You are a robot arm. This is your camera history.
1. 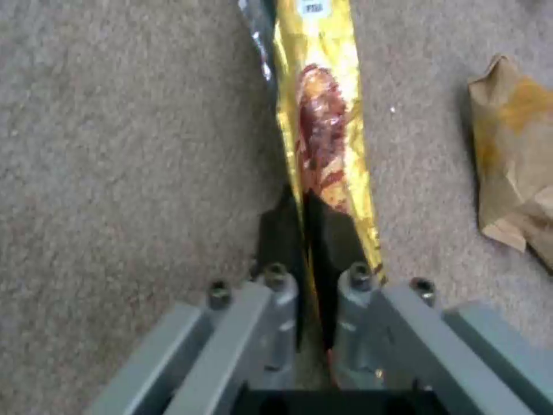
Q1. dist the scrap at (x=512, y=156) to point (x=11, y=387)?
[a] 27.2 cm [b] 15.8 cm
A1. [a]

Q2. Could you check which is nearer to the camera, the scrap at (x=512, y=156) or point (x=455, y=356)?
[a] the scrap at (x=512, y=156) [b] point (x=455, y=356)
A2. [b]

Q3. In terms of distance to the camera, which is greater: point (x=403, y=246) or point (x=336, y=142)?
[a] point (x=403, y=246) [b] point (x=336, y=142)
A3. [a]

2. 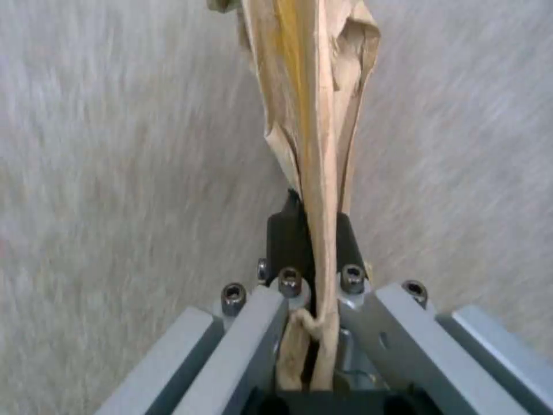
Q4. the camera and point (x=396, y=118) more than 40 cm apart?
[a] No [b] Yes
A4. [a]

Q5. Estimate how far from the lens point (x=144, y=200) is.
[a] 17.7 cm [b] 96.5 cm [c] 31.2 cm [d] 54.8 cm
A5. [a]

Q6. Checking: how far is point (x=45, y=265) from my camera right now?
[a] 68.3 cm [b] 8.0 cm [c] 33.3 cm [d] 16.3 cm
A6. [d]

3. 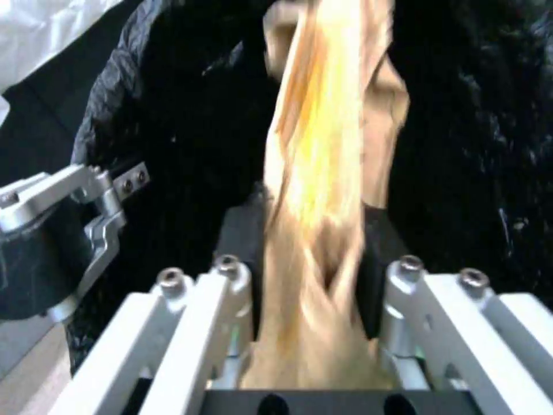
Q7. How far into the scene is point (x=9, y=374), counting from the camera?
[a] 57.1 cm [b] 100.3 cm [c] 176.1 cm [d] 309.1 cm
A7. [a]

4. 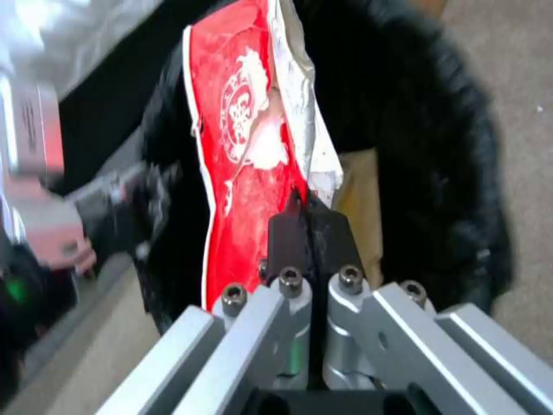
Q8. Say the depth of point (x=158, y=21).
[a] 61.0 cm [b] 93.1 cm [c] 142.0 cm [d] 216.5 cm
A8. [a]

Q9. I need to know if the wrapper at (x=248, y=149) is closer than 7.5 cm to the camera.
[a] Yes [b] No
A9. [b]

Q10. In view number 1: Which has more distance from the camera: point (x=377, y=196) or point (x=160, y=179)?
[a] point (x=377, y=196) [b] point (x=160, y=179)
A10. [a]

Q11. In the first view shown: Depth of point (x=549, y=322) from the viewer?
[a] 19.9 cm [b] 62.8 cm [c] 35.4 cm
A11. [a]

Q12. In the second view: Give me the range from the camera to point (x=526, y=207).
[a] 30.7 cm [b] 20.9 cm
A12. [b]

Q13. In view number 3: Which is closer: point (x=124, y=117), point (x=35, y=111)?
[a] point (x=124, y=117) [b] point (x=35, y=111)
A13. [a]

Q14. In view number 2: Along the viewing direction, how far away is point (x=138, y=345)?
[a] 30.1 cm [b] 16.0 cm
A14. [b]

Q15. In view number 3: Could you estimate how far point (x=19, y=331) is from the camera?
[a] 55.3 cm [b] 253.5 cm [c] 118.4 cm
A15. [a]

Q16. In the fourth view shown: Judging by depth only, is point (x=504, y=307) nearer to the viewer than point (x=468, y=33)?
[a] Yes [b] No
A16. [a]

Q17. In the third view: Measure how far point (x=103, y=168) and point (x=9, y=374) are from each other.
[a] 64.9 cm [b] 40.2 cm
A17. [a]

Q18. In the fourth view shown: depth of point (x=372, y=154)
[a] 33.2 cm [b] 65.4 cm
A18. [a]

